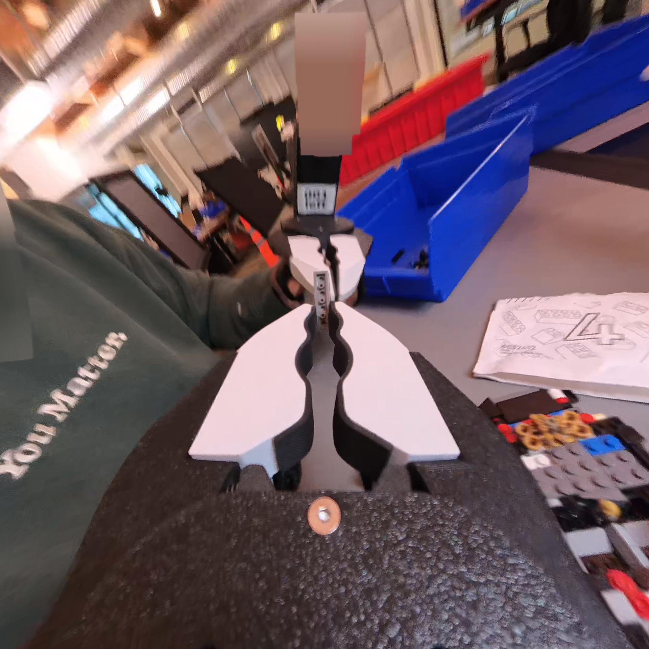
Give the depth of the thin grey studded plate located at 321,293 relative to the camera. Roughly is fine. 6 inches
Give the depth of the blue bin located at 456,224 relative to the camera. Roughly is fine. 11 inches
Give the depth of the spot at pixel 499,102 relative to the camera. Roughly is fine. 23 inches
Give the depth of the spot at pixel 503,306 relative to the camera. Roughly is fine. 10 inches
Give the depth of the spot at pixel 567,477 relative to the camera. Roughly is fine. 5 inches
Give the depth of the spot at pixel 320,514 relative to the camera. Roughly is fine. 2 inches
